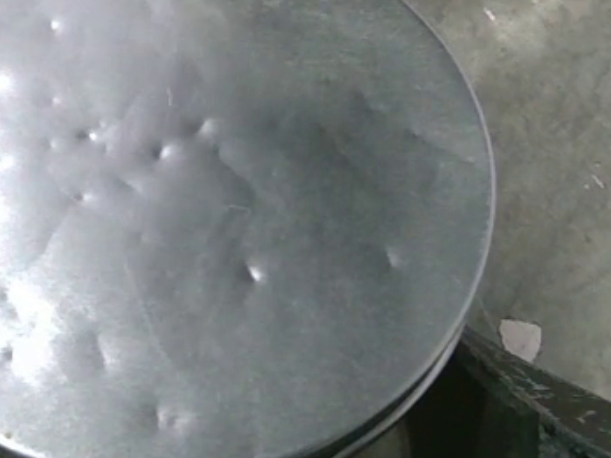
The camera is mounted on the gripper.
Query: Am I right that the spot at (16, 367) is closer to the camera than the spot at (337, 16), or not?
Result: yes
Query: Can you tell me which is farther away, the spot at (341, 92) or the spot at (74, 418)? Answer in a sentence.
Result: That would be the spot at (341, 92).
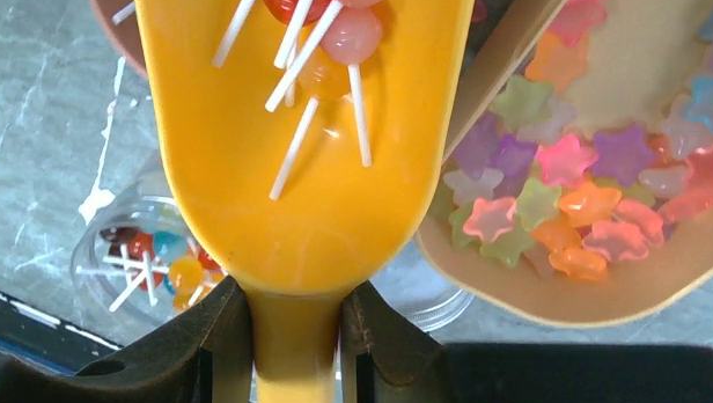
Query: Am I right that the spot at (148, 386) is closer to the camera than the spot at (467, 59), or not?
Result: yes
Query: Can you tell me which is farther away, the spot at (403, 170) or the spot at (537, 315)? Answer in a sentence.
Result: That would be the spot at (537, 315).
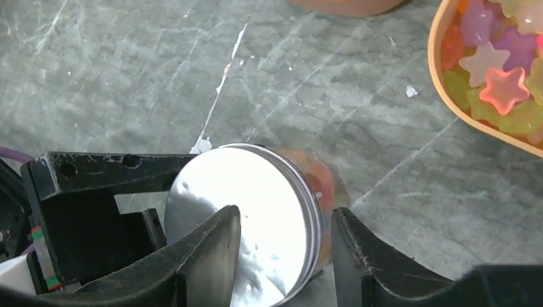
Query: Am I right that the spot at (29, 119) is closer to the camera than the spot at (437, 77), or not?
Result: no
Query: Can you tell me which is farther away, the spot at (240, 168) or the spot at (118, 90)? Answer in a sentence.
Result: That would be the spot at (118, 90).
